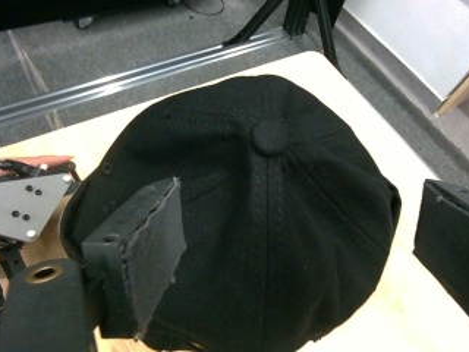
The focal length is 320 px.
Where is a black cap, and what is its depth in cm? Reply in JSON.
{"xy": [290, 200], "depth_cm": 14.0}
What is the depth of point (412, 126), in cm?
138.5
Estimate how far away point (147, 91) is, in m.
1.254
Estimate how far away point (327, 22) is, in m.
1.312
